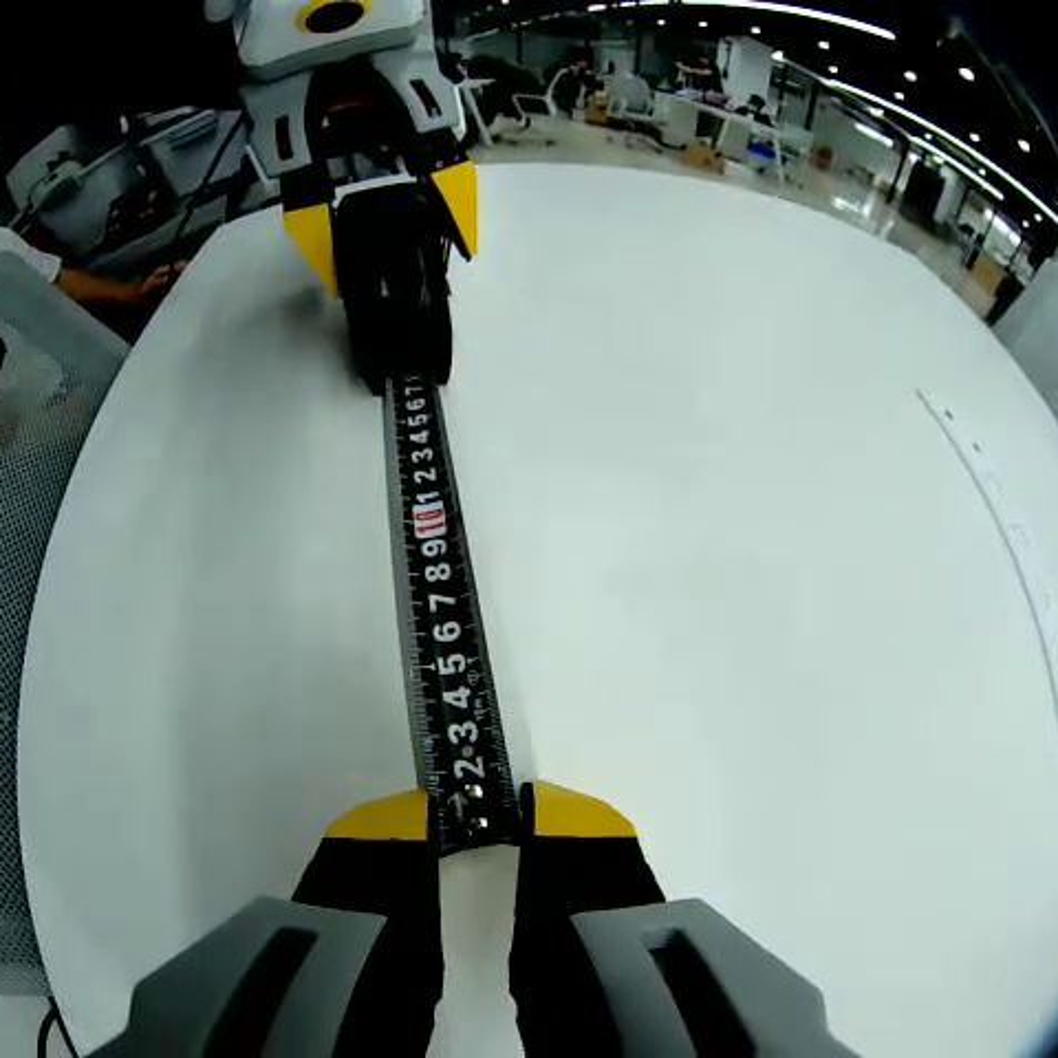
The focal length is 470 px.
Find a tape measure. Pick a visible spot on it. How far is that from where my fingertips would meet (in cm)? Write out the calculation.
Where the fingertips would meet: at (497, 773), depth ~ 12.5 cm
Tape measure: at (457, 721), depth ~ 11.9 cm
Forward = object depth - fingertip depth = 11.9 - 12.5 = -0.6 cm
Right of the fingertips ~ -1.1 cm
Down from the fingertips ~ -1.9 cm
Straight-line distance = sqrt(forward**2 + right**2 + down**2) = sqrt((-0.6)**2 + (-1.1)**2 + (-1.9)**2) = 2.3 cm
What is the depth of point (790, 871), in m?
0.101
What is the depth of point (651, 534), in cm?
15.4
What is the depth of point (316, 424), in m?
0.184
